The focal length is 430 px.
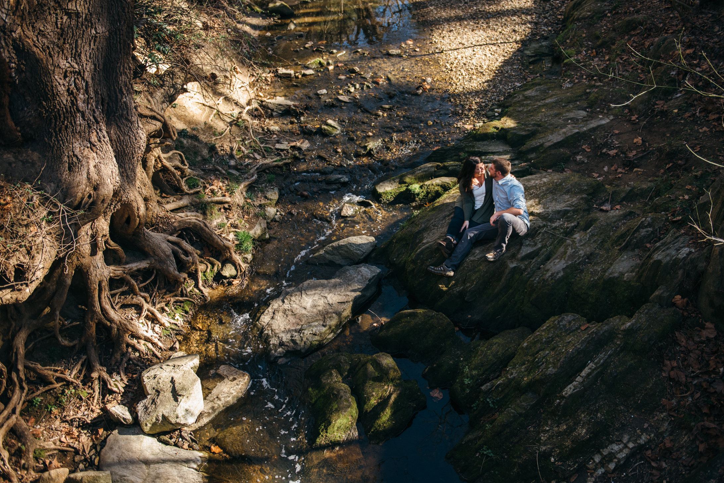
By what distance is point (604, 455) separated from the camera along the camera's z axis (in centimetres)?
499

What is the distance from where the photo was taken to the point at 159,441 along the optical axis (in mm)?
6173

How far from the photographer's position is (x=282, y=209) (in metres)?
9.86

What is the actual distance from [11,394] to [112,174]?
11.0ft

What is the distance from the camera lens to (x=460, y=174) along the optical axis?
7.18 m

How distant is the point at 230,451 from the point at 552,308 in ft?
16.9

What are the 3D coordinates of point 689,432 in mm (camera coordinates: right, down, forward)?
(3634, 2112, 4716)

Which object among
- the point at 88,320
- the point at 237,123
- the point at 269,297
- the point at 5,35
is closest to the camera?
the point at 5,35

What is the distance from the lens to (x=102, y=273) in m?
6.94

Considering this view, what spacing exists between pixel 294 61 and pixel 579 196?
10588 millimetres

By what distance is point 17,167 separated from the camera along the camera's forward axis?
5.96 m

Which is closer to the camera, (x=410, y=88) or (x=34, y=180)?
(x=34, y=180)

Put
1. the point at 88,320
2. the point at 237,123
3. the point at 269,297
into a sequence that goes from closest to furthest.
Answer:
the point at 88,320, the point at 269,297, the point at 237,123

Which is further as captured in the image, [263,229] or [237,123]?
[237,123]

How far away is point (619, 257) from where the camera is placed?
20.7 ft

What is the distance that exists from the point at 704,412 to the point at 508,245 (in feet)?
11.0

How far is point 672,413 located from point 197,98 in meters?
11.2

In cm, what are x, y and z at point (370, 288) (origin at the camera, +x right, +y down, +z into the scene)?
(16, 87, 807)

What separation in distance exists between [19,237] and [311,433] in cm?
477

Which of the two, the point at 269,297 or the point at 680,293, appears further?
the point at 269,297

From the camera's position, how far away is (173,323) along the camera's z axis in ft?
25.3

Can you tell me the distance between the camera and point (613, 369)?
5.34 m

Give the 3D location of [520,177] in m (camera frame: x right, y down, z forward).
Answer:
(3.27, -1.31, 8.82)
